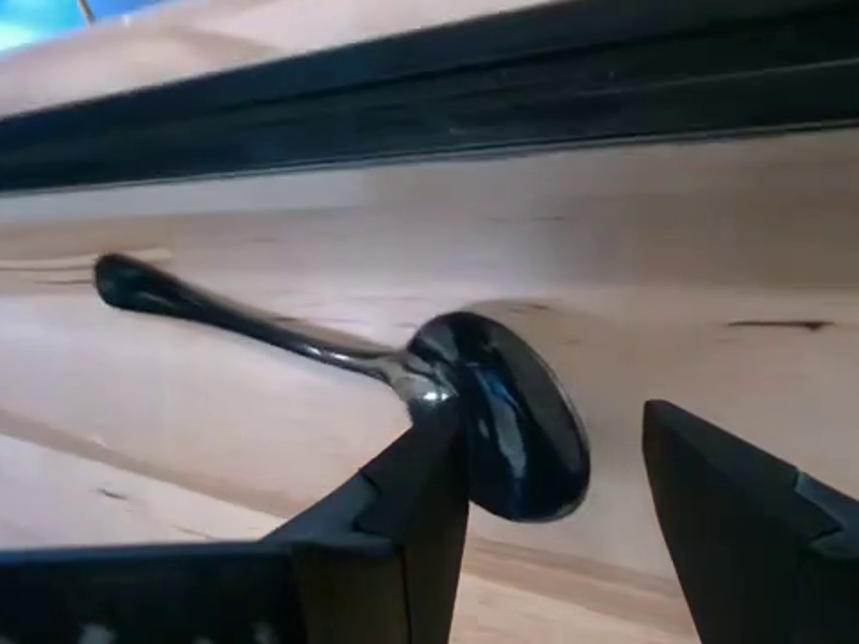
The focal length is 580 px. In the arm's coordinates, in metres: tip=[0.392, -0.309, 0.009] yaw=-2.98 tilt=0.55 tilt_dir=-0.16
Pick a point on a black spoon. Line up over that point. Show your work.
Black spoon: at (491, 430)
Spot straight below the gripper: (585, 411)
Offset right in the picture ~ -0.016 m
Offset up in the picture ~ -0.004 m
Picture right, in the arm's axes = (cos(yaw), sin(yaw)) = (cos(-2.98), sin(-2.98)) = (-0.987, -0.161)
Picture up, in the arm's axes = (-sin(yaw), cos(yaw)) = (0.161, -0.987)
Move = offset right * picture right + offset up * picture up = -0.016 * (-0.987, -0.161) + (-0.004) * (0.161, -0.987) = (0.015, 0.007) m
Goal = tip + move = (0.392, -0.309) + (0.015, 0.007) = (0.407, -0.302) m
Distance to move = sqrt(0.015**2 + 0.007**2) = 0.017 m
Lined up already (within 0.02 m)? 0.017 < 0.02, so yes
